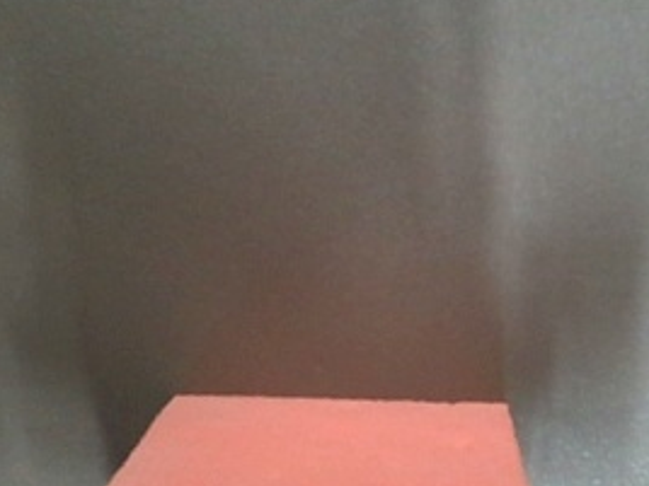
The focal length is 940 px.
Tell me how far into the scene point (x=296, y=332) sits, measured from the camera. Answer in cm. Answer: 16.3 centimetres.
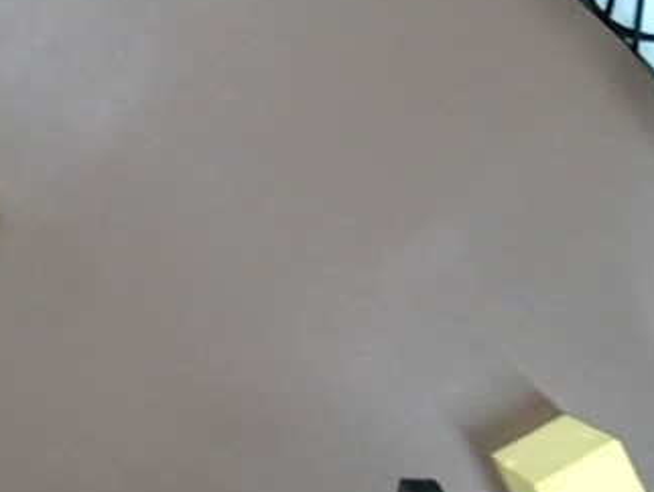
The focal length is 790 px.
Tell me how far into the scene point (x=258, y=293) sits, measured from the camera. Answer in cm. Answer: 52.6 centimetres.
